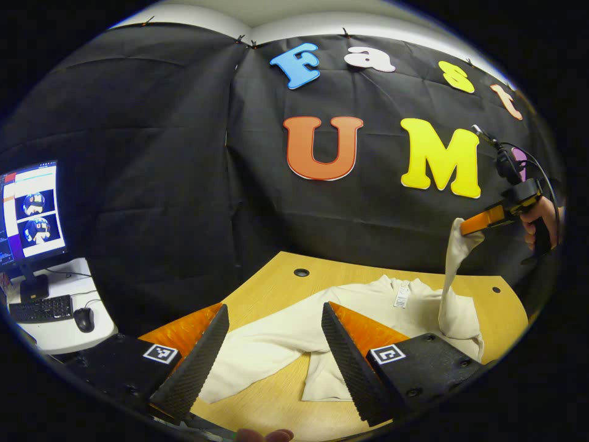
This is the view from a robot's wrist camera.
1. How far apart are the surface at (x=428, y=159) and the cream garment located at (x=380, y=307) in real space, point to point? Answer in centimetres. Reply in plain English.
Going straight from the surface at (x=428, y=159) to the cream garment located at (x=380, y=307) covers 56.7 centimetres.
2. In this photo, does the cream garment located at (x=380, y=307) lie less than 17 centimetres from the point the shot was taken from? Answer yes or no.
no
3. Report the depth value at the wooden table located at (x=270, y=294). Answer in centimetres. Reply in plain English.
In camera coordinates, the wooden table located at (x=270, y=294) has a depth of 46.9 centimetres.
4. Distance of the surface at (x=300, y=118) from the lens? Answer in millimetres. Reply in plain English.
The surface at (x=300, y=118) sits 687 millimetres from the camera.
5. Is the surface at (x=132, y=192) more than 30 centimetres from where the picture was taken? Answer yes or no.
yes
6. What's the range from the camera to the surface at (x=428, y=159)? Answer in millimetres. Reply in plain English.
The surface at (x=428, y=159) lies at roughly 541 millimetres from the camera.
